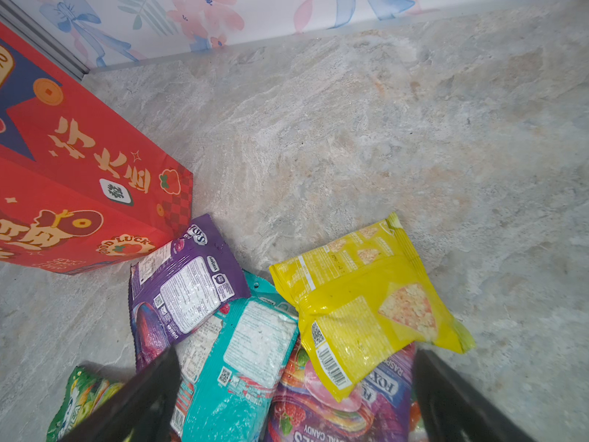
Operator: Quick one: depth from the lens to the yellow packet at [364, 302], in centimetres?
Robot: 19.5
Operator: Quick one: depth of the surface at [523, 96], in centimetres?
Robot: 26.9
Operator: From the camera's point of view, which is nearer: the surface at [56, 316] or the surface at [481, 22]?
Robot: surface at [481, 22]
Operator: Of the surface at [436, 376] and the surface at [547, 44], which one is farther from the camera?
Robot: surface at [547, 44]
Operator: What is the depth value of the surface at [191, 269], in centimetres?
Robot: 27.6
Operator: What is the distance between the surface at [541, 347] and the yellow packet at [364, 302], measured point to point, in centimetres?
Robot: 15.2
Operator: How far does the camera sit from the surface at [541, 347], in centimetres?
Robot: 20.1
